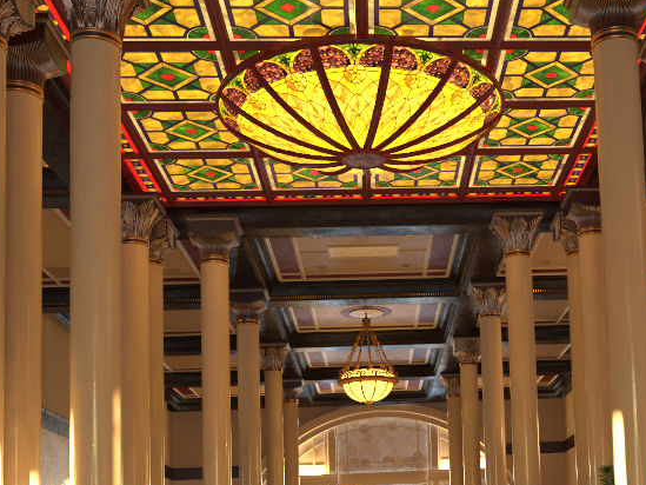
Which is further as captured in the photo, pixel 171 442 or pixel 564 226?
pixel 171 442

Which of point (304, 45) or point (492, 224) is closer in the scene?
point (304, 45)

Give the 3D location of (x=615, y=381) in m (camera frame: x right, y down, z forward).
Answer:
(2.18, 1.00, 7.40)

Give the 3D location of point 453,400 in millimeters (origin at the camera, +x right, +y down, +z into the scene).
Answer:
(3136, 3740, 24456)

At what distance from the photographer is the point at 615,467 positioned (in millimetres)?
7252

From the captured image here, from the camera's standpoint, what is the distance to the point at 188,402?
28.8 meters

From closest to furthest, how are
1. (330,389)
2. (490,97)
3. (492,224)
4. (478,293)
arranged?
(490,97), (492,224), (478,293), (330,389)

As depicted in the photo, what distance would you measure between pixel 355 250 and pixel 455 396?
943cm

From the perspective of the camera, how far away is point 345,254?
16.4 metres

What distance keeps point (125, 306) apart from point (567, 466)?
61.6ft

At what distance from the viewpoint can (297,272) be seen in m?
17.3

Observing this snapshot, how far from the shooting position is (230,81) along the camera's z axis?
1061cm

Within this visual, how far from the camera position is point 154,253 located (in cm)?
1373

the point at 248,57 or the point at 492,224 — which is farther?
the point at 492,224

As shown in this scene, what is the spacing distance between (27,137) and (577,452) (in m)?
7.56

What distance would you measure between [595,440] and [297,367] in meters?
12.3

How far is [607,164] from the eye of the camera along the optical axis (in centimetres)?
789

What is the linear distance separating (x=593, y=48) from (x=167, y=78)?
14.4 feet

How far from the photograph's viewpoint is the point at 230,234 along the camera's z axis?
13.7m

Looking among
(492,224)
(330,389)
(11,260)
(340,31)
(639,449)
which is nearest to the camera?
(639,449)

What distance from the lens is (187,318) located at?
793 inches

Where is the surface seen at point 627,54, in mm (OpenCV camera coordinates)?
(2320, -1441, 8082)

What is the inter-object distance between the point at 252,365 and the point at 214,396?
361 centimetres
